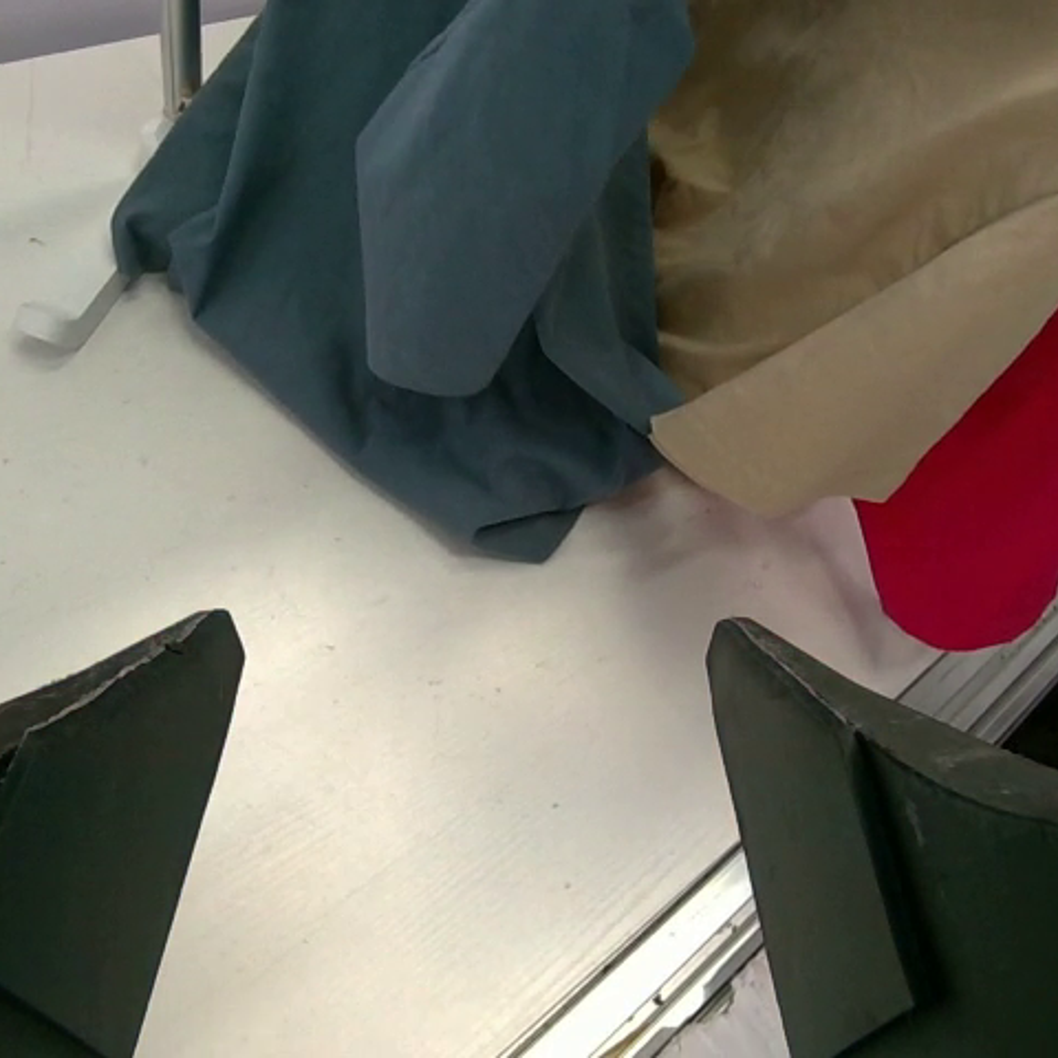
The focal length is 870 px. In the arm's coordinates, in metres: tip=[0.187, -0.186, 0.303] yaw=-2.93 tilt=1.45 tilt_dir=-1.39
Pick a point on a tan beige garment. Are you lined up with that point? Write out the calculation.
Tan beige garment: at (902, 175)
Going straight down, the gripper lands at: (343, 908)
Gap right in the picture ≈ 0.198 m
Gap up in the picture ≈ 0.274 m
Picture right, in the arm's axes = (cos(yaw), sin(yaw)) = (cos(-2.93), sin(-2.93)) = (-0.978, -0.210)
Picture up, in the arm's axes = (-sin(yaw), cos(yaw)) = (0.210, -0.978)
Move = gap right × picture right + gap up × picture up = 0.198 × (-0.978, -0.210) + 0.274 × (0.210, -0.978) = (-0.136, -0.310) m
Target = tip + move = (0.187, -0.186) + (-0.136, -0.310) = (0.051, -0.496) m
Length of the move = √((-0.136)² + (-0.310)²) = 0.339 m
Lined up (within 0.02 m)? 0.339 ≥ 0.02, so no
